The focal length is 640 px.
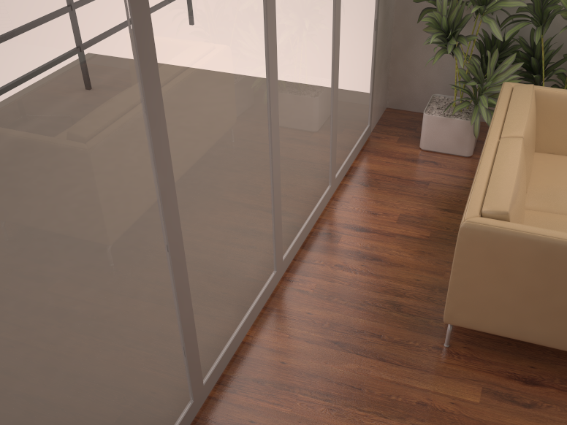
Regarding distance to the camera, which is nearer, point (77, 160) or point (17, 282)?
point (17, 282)

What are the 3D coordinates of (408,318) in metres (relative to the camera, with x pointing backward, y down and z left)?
(-3.54, 0.59, -0.69)

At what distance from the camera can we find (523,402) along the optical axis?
3.01 m

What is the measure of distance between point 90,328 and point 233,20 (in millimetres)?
1334

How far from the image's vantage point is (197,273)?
8.99 feet

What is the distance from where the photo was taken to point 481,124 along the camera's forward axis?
5.56 meters

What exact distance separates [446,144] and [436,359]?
7.50 ft

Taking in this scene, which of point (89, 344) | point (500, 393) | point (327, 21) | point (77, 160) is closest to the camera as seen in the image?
point (77, 160)

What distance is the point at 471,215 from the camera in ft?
9.67

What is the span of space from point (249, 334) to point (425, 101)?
3.13 meters

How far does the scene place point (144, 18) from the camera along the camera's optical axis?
204 cm

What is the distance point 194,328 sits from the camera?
9.17 feet

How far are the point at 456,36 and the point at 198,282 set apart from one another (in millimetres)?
2968

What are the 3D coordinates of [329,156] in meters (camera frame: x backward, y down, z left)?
(-4.34, -0.37, -0.31)

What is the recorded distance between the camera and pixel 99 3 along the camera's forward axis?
1840 mm

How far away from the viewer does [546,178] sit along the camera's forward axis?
3.97 metres

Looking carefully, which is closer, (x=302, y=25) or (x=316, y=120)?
(x=302, y=25)

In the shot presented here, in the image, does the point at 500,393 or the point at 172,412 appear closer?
the point at 172,412

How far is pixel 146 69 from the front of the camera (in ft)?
6.89

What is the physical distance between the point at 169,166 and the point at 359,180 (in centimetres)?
265

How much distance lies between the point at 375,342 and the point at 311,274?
677 millimetres

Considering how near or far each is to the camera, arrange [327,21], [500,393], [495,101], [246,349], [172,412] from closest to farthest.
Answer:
1. [172,412]
2. [500,393]
3. [246,349]
4. [327,21]
5. [495,101]

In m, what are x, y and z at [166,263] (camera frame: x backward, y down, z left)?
(-2.46, 0.19, 0.44)
